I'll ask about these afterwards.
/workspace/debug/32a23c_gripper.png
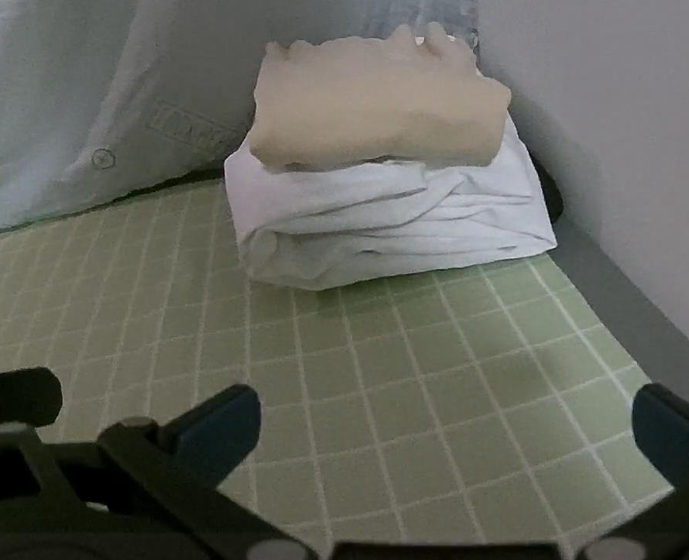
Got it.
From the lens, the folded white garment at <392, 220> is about 41 centimeters away.
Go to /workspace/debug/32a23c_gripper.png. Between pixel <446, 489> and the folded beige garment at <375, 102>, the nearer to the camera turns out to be pixel <446, 489>.
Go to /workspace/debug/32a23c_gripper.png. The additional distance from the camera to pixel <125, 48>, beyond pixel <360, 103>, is 17 centimeters.
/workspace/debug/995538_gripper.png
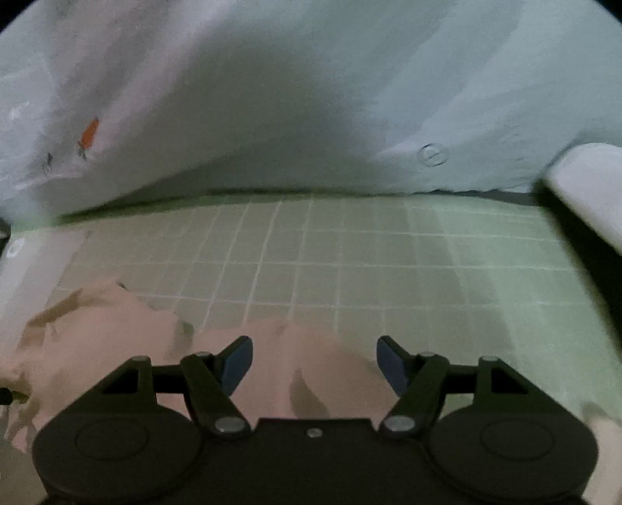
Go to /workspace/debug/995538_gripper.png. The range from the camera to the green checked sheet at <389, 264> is 27 centimeters.
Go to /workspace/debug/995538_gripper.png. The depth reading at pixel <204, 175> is 37 centimeters.
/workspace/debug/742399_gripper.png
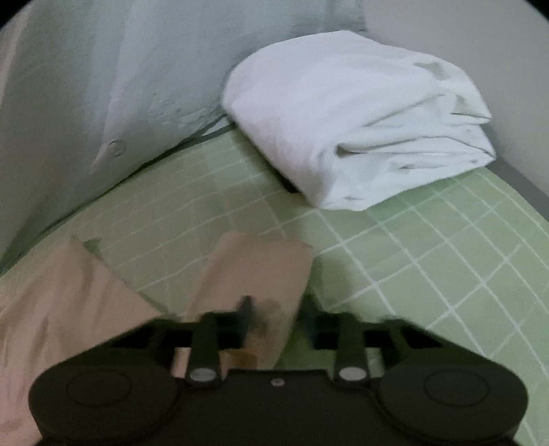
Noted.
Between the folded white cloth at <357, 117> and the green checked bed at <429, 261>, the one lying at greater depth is the green checked bed.
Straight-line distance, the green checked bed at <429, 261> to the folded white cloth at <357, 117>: 12 centimeters.
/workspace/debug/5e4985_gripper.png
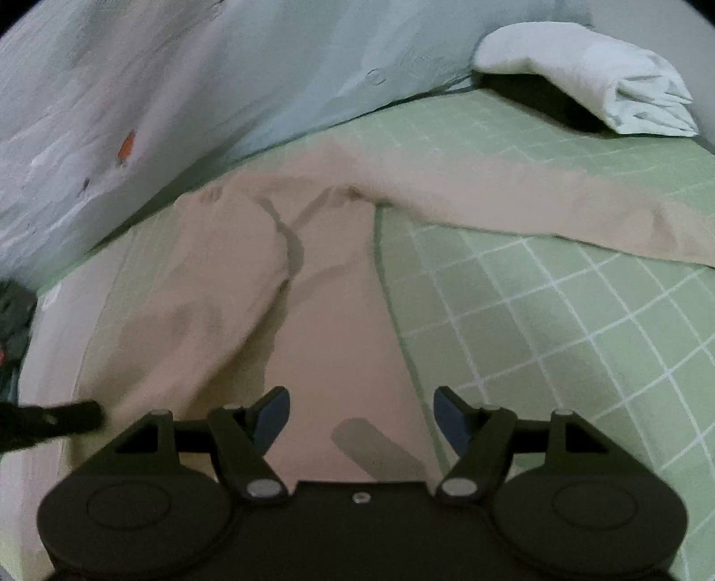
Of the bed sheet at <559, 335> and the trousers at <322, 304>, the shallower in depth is the bed sheet.
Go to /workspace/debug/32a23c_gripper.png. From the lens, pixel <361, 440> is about 32 centimeters away.
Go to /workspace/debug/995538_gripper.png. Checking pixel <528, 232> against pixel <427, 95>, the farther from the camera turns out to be pixel <528, 232>.
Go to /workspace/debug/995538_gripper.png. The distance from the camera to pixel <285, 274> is 27 centimeters.
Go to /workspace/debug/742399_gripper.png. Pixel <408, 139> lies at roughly 16 centimeters from the camera.
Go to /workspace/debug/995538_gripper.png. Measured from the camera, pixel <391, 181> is 34 centimeters away.
